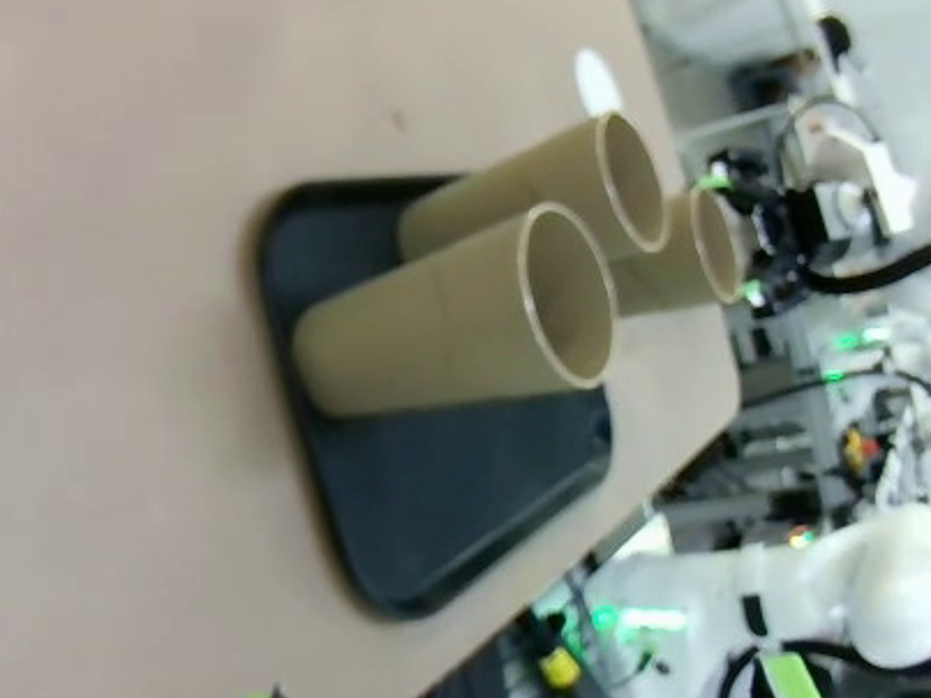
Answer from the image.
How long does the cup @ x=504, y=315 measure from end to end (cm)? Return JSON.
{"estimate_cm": 16.9}
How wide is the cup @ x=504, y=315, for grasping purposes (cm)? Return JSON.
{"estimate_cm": 7.1}
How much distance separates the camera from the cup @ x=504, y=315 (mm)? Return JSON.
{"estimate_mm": 353}
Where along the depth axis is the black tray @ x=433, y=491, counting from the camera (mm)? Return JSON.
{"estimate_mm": 522}
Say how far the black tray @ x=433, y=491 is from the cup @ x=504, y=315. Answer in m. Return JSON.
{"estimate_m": 0.196}
